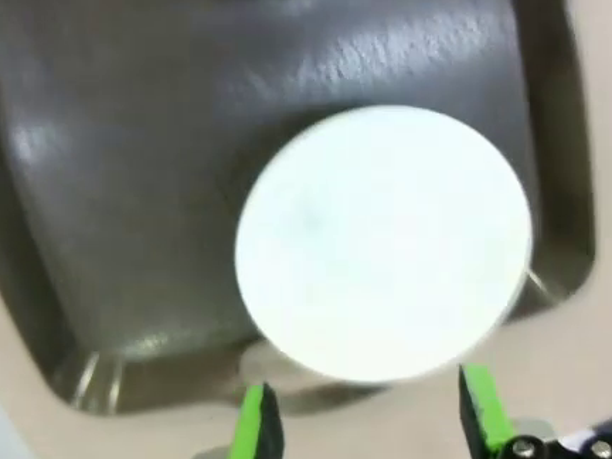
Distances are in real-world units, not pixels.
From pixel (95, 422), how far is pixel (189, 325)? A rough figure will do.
95 mm
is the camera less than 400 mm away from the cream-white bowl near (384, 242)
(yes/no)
yes
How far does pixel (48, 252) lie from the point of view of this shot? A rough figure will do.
236 mm
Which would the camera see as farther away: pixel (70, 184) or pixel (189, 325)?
pixel (189, 325)
